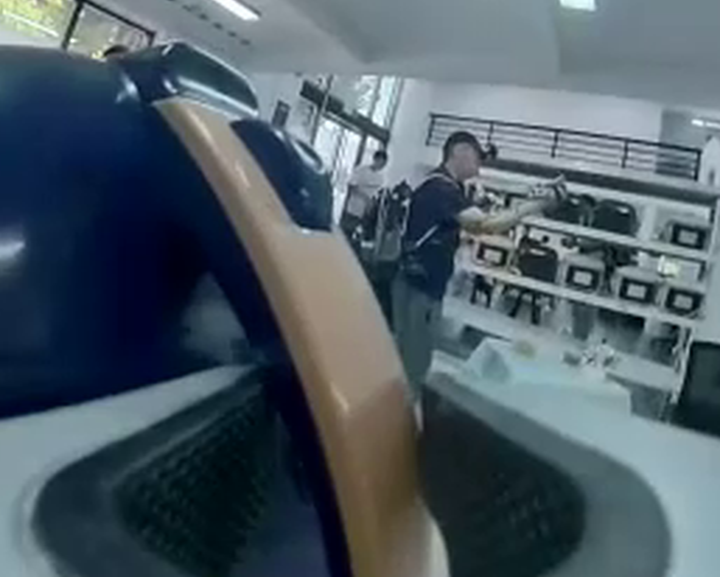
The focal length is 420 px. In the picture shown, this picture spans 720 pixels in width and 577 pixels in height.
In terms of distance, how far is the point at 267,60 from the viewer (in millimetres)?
4054

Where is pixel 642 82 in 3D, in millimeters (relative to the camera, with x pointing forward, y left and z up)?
(2571, -2173, 1429)

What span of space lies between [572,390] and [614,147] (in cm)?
603.7

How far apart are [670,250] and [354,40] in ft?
9.92

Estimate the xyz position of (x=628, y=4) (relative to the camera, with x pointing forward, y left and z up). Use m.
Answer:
(1.880, -1.652, 1.594)

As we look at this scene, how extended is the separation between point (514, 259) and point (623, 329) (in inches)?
168.95

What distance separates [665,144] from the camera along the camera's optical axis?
20.087ft

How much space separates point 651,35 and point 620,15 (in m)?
0.32

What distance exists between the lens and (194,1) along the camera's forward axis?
3.32m

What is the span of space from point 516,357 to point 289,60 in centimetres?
359.2

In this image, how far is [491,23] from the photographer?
254.0cm

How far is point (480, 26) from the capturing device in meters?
2.62

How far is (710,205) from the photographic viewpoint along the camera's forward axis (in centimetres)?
241.5

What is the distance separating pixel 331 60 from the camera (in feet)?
12.26

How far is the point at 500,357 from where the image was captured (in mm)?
2162

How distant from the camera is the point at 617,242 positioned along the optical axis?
2.42m

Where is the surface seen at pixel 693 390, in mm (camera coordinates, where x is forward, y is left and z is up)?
(1753, -1539, -566)
